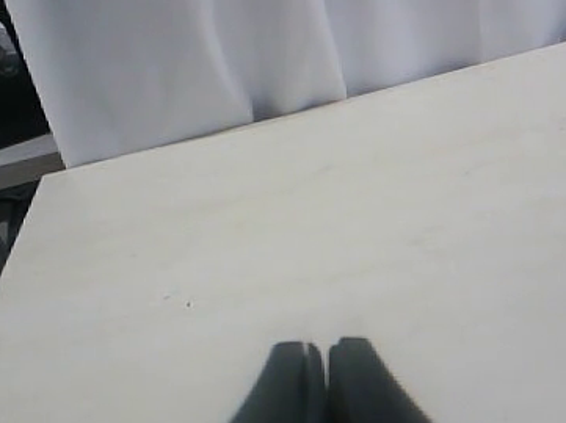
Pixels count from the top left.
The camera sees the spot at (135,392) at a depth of 42.1 cm.
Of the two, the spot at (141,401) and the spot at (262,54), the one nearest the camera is the spot at (141,401).
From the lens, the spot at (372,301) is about 43.5 cm away.
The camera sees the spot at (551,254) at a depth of 43.1 cm.
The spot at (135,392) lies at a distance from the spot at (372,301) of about 13.9 cm.
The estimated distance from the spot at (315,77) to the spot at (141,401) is 35.4 cm.
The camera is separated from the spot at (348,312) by 43.3 cm.
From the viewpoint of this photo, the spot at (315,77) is 67.2 cm away.
